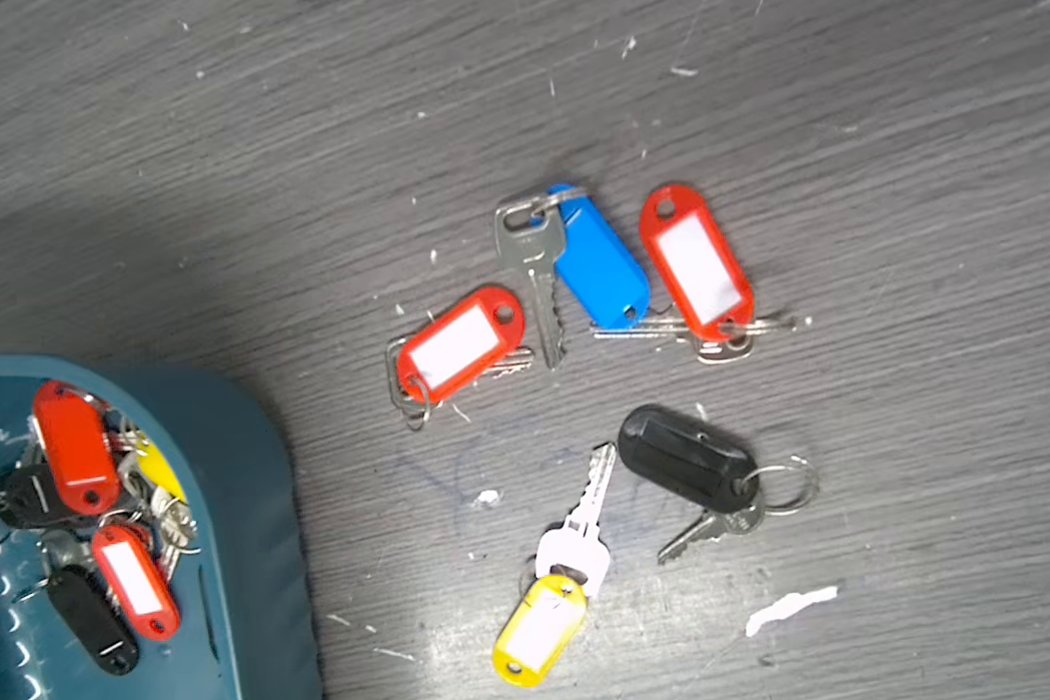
Is the tag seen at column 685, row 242 wider than 10 millimeters in width? Yes or no? Answer: Yes
If the yellow fob seen at column 552, row 610 marks the destination, how far should the tag seen at column 685, row 242 travel left/right, up/down and forward/back as the camera sees it? Answer: 43 millimeters to the left, 116 millimeters down, 34 millimeters forward
